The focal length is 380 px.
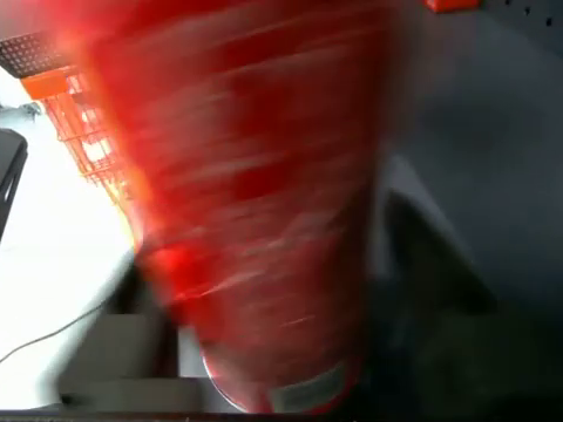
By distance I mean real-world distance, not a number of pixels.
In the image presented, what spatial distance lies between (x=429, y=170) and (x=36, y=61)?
718mm

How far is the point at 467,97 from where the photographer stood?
28.8 cm

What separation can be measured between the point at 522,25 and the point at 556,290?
0.232m

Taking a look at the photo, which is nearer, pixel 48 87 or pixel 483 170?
pixel 483 170

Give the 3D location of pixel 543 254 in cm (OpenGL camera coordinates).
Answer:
(12.9, -2.2, -19.3)

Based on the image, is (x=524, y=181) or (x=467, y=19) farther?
(x=467, y=19)

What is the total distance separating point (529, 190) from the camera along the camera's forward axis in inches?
8.72

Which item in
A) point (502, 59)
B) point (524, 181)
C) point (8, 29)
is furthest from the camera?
point (8, 29)

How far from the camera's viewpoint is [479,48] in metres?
0.335

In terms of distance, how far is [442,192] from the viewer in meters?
0.225

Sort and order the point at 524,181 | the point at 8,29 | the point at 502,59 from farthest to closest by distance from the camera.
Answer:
the point at 8,29
the point at 502,59
the point at 524,181

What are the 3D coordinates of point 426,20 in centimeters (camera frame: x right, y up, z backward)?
(14.3, 19.0, -38.5)

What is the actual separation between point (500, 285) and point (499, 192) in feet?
0.208

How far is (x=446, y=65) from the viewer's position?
0.322m

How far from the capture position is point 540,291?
18.0 centimetres

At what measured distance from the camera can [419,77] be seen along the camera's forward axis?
1.027 feet

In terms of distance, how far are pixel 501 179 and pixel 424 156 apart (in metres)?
0.045

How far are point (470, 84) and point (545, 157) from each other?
3.52 inches

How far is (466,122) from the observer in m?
0.267

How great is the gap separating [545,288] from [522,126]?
0.128 metres

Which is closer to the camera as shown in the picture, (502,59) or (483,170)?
(483,170)

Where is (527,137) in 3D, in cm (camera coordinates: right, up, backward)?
(15.7, 4.7, -25.2)

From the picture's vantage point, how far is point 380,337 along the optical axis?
17.0cm
